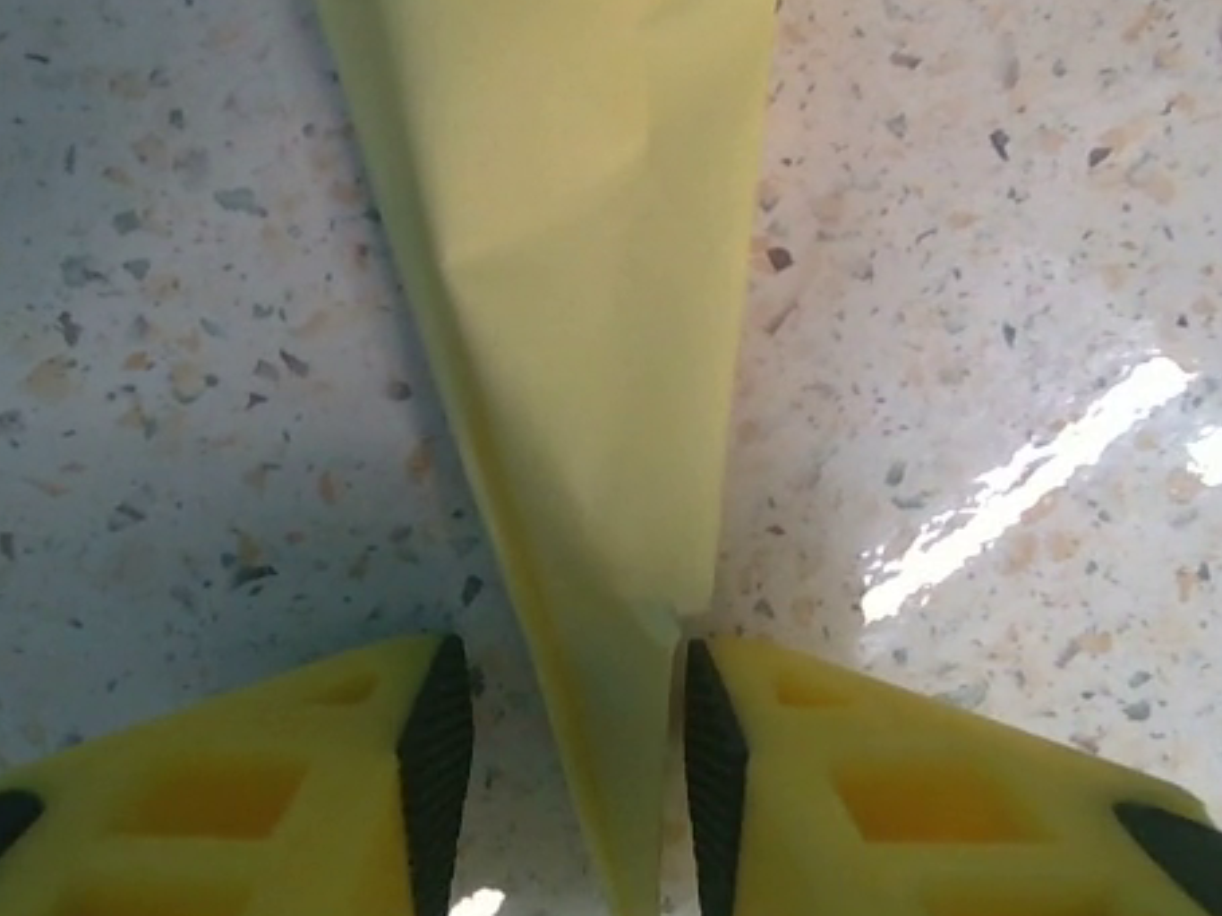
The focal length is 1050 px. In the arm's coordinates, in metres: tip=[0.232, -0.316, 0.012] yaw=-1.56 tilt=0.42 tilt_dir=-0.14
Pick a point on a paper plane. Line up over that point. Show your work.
Paper plane: pixel (559, 200)
Where the gripper would land: (572, 688)
Gap right in the picture: about -0.002 m
Gap up in the picture: about 0.043 m
Picture right, in the arm's axes = (cos(yaw), sin(yaw)) = (cos(-1.56), sin(-1.56)) = (0.011, -1.000)
Picture up, in the arm's axes = (-sin(yaw), cos(yaw)) = (1.000, 0.011)
Move = gap right * picture right + gap up * picture up = -0.002 * (0.011, -1.000) + 0.043 * (1.000, 0.011) = (0.043, 0.002) m
New position = tip + move = (0.232, -0.316) + (0.043, 0.002) = (0.275, -0.314) m
Length of the move = sqrt(0.043^2 + 0.002^2) = 0.043 m
Lined up already (within 0.02 m)? 0.043 >= 0.02, so no
